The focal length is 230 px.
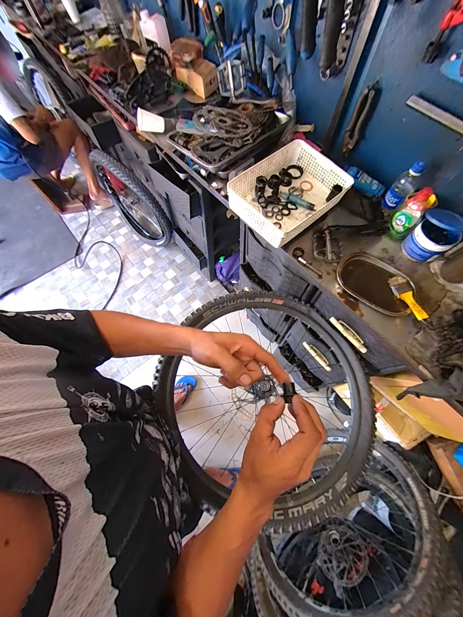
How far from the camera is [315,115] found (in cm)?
78.0

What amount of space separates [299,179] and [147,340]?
0.748m

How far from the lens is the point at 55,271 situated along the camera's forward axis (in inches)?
67.92

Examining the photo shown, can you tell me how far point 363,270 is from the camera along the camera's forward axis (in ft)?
3.336

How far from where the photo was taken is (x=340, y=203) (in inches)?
31.22

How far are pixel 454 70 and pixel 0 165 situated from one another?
2003 mm

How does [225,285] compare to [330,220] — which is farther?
[225,285]

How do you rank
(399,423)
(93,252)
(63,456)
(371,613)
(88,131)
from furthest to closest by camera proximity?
(93,252), (88,131), (399,423), (371,613), (63,456)

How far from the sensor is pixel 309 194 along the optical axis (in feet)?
2.550

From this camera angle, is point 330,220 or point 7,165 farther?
point 7,165

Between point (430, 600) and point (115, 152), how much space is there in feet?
7.578

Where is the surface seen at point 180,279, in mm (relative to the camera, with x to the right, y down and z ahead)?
(-368, -213, 1677)

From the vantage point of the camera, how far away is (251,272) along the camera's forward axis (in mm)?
1046

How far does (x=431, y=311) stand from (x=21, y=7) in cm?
241.0

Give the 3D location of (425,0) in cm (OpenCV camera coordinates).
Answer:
(40.1, -63.6, 47.5)

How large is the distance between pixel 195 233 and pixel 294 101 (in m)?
0.763

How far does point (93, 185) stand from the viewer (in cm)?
175.2

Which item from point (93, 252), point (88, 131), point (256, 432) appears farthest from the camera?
point (93, 252)

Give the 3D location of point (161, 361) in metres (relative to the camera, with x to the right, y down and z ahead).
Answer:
(-0.221, 0.168, 0.726)

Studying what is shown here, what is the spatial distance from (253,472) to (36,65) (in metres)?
2.636

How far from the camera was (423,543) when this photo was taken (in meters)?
0.689

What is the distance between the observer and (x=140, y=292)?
66.09 inches

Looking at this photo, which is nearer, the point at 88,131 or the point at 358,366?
the point at 358,366
